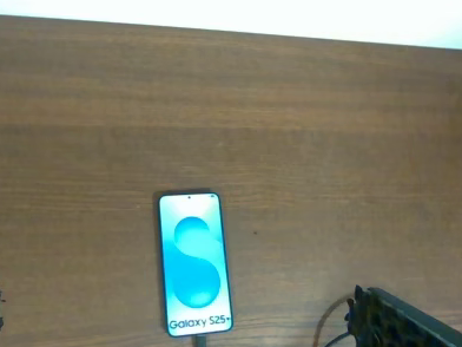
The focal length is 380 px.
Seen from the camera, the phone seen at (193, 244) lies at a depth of 45 cm.
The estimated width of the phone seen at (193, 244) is 7 cm.
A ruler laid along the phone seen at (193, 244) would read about 16 cm.
